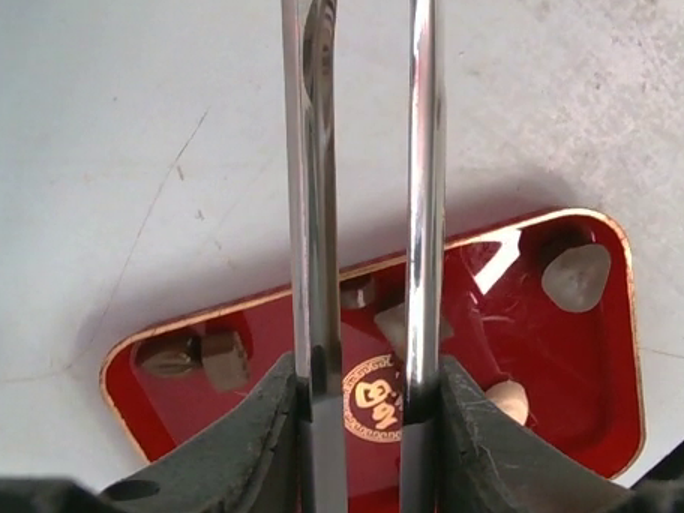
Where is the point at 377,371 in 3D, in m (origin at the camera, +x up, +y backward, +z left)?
(-0.056, -0.313, -0.018)

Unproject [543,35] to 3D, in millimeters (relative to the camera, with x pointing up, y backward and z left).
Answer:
(86, -251, -79)

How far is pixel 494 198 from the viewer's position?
0.280m

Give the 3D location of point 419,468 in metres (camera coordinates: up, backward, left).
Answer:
(-0.038, -0.114, -0.014)

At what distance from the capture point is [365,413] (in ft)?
1.066

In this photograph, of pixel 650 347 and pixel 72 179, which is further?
pixel 650 347

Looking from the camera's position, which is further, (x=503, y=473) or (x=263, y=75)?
(x=263, y=75)

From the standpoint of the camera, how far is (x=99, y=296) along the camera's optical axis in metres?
0.291

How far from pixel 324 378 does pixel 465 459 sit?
0.134 ft

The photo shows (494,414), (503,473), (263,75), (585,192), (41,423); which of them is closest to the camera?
(503,473)

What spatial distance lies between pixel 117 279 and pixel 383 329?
0.119m

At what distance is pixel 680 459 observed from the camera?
35.9cm

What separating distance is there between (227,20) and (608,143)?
0.163 metres

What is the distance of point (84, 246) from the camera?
28.0 cm

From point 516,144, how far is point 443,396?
0.182m

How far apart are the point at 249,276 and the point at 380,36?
116 mm

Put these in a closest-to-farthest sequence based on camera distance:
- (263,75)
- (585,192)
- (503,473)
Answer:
(503,473), (263,75), (585,192)

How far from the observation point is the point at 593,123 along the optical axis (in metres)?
0.267

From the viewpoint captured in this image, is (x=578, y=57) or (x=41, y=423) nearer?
(x=578, y=57)

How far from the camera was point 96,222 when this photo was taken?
27.6cm

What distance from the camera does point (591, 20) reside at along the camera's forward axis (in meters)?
0.249

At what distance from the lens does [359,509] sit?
0.356 metres

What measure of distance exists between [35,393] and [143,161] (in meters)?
0.132
